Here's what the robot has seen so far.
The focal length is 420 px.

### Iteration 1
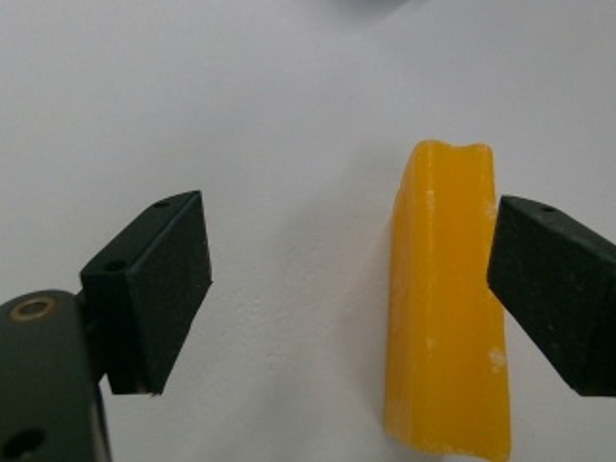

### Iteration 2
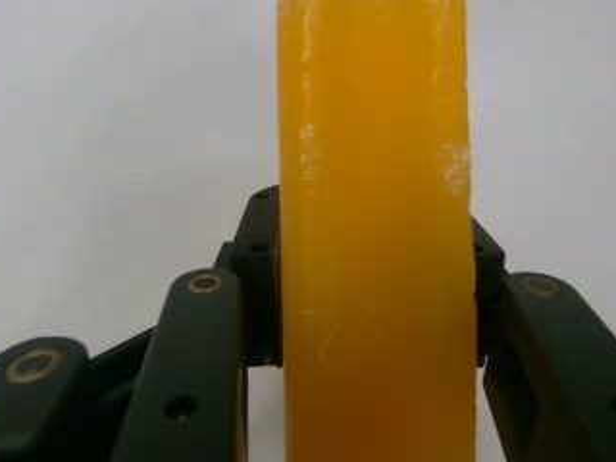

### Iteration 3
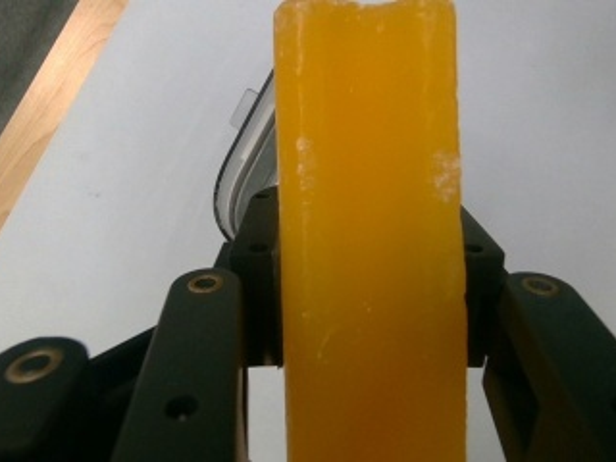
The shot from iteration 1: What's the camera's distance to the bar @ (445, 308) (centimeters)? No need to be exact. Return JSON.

{"estimate_cm": 13}

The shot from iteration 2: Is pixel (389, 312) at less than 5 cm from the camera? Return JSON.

{"estimate": false}

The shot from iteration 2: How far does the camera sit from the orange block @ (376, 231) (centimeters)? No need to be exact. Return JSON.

{"estimate_cm": 7}

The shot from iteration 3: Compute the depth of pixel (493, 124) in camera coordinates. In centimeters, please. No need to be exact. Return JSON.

{"estimate_cm": 24}

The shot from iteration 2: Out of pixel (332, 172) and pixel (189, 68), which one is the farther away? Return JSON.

{"estimate": "pixel (189, 68)"}

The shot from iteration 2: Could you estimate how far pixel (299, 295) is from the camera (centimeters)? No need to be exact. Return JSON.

{"estimate_cm": 7}

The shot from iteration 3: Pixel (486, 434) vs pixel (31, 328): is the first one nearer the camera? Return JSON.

{"estimate": true}

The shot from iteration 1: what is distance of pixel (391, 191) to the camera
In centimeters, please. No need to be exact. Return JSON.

{"estimate_cm": 22}

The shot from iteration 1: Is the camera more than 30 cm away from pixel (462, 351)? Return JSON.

{"estimate": false}

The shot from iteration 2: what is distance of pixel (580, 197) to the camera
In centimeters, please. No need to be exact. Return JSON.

{"estimate_cm": 17}

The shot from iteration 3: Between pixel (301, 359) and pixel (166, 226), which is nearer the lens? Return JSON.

{"estimate": "pixel (301, 359)"}

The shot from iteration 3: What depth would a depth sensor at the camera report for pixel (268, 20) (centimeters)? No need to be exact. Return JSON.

{"estimate_cm": 28}

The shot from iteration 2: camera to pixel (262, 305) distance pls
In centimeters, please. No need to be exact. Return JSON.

{"estimate_cm": 8}

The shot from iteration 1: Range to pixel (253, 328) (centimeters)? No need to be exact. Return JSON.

{"estimate_cm": 20}

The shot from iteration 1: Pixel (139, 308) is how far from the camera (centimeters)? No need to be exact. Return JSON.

{"estimate_cm": 7}

